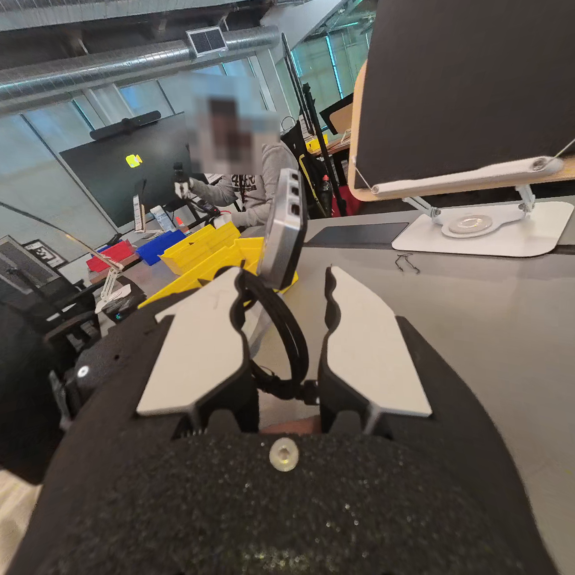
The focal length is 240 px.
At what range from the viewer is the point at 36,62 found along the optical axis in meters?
3.207

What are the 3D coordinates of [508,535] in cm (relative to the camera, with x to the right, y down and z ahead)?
(3.9, 4.4, 4.3)

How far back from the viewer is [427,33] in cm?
33.4

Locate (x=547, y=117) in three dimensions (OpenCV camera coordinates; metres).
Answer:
(0.267, -0.174, 0.247)

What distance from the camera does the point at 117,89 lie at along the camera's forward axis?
12.589 ft

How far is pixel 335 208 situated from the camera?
201.5cm

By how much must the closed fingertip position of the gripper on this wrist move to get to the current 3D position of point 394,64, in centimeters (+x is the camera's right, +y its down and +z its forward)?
(16.5, -33.3, 22.7)

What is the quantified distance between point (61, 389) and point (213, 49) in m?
5.785

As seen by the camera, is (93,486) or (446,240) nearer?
(93,486)

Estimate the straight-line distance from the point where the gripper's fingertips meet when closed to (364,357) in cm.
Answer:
7.9

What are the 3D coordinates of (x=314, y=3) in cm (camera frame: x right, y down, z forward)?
(48.1, -504.1, 428.1)

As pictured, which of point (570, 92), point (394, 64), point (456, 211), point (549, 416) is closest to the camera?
point (549, 416)

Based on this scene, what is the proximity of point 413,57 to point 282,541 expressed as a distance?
1.699 ft

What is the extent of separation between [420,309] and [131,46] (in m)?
5.579

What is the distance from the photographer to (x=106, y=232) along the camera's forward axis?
432.3 cm

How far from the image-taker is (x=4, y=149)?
11.499ft

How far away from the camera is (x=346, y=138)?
8.538ft

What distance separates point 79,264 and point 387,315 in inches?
211.55

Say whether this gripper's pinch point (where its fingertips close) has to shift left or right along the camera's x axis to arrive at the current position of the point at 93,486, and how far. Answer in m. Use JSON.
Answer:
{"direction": "left", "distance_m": 0.038}

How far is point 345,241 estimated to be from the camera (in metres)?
0.600

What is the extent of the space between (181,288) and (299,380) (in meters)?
0.459

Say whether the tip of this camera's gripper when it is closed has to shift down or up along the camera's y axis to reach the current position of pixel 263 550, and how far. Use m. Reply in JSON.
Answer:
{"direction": "down", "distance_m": 0.051}

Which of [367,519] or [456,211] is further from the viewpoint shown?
[456,211]

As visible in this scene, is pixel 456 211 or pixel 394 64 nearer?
pixel 394 64

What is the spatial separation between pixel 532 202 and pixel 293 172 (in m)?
0.420

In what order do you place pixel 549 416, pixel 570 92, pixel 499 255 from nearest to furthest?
pixel 549 416
pixel 570 92
pixel 499 255

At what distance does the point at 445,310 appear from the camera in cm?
31.3
